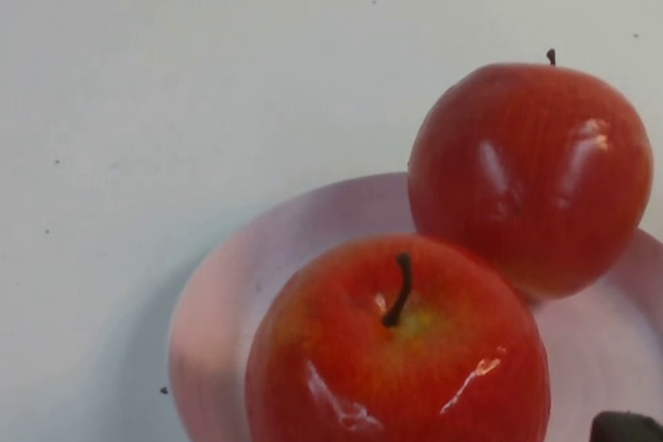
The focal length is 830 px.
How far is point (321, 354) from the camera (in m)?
0.193
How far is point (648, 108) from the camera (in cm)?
41.1
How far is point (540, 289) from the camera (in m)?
0.272
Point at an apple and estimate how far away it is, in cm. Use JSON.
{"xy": [395, 380], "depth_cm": 18.8}
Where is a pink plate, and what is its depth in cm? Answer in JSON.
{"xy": [648, 341], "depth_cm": 29.0}
